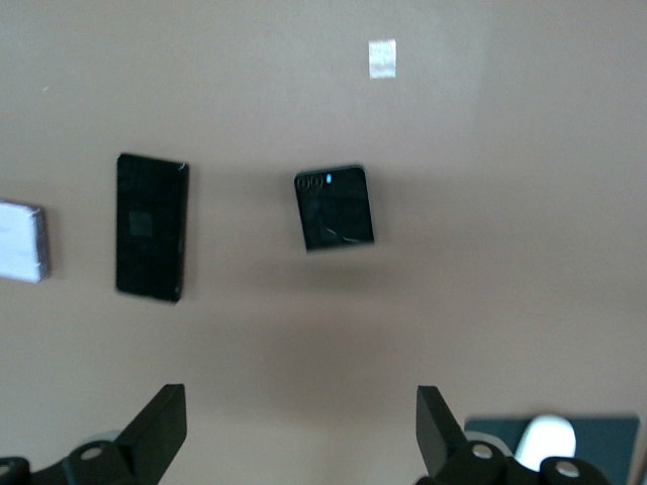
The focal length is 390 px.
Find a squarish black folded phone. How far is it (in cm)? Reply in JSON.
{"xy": [336, 206], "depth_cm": 39.4}
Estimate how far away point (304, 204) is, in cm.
39.6
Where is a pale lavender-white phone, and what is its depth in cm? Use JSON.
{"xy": [20, 240], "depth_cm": 41.8}
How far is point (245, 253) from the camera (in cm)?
42.6
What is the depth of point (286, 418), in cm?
49.4
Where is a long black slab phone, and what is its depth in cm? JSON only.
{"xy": [152, 227], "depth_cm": 41.0}
